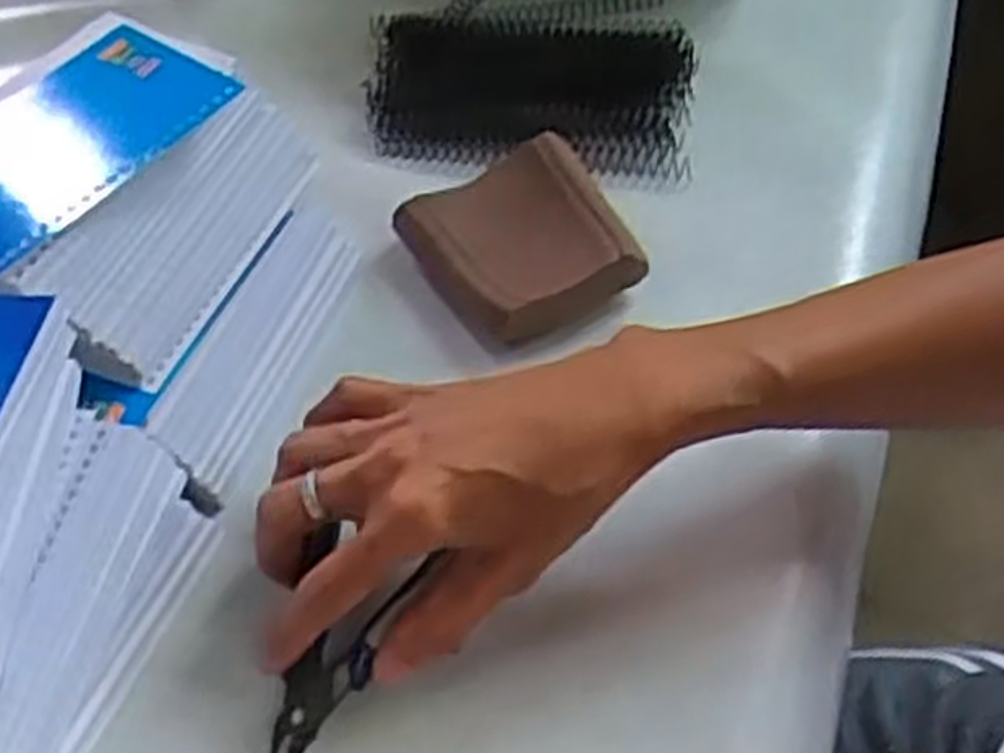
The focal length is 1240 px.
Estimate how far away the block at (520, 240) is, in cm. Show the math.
Edges: (476, 176), (574, 324)
Physical size ≈ 7.9 cm
Size in pixels = √((574 − 476)² + (324 − 176)²) = 178 px
Depth = focal length × physical size ÷ size in pixels = 1240 × 7.9 ÷ 178 = 55.0 cm
